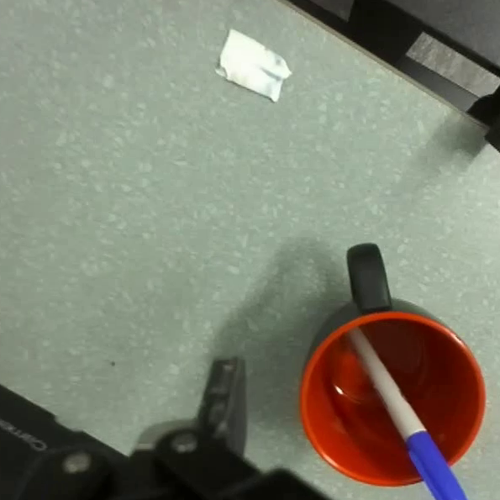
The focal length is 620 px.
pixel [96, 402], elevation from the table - 0 mm
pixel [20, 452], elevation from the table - 51 mm
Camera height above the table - 375 mm
